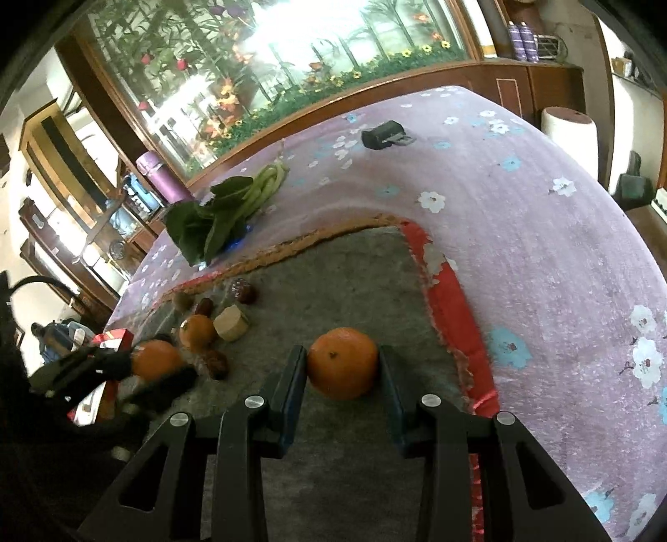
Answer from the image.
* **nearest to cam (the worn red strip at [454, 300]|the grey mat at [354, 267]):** The worn red strip.
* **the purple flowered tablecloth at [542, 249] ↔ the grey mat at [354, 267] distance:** 5 inches.
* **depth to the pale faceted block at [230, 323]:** 7 inches.
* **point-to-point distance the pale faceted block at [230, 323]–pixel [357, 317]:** 4 inches.
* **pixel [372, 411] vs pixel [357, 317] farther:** Pixel [357, 317].
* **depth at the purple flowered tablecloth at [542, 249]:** 5 inches.
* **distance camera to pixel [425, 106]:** 14 inches.
